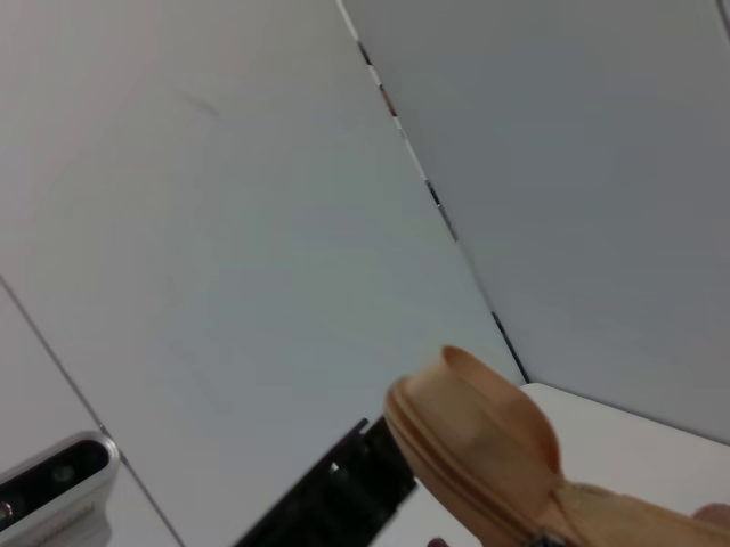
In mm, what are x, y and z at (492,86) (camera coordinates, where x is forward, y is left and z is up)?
(578, -99, 158)

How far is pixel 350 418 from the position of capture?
2.457 feet

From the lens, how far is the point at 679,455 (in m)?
0.559

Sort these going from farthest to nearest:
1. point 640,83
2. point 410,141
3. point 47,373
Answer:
point 410,141 > point 47,373 > point 640,83

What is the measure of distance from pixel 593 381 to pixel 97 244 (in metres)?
0.489

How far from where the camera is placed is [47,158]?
628 mm

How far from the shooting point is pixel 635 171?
0.487 m

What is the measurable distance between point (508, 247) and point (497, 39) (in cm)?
21.5

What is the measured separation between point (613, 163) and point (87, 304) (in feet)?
1.561

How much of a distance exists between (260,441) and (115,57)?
399mm

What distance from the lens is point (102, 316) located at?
0.654 meters

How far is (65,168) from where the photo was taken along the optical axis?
63.3cm

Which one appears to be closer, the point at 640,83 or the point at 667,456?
the point at 640,83

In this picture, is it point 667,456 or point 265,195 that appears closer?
point 667,456

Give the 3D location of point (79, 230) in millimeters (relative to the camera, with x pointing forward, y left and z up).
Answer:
(641, 270, 41)

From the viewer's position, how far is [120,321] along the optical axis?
66.0 centimetres

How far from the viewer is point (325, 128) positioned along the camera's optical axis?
0.714m

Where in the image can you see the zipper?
[473,438]
